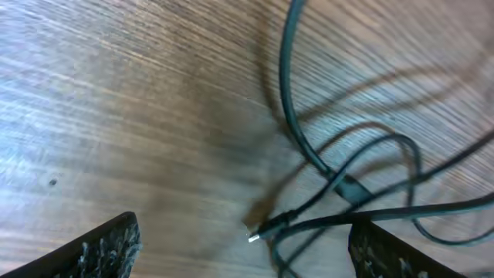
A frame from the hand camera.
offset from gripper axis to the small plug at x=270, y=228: 14 mm right, 32 mm down
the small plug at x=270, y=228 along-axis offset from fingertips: 32 mm
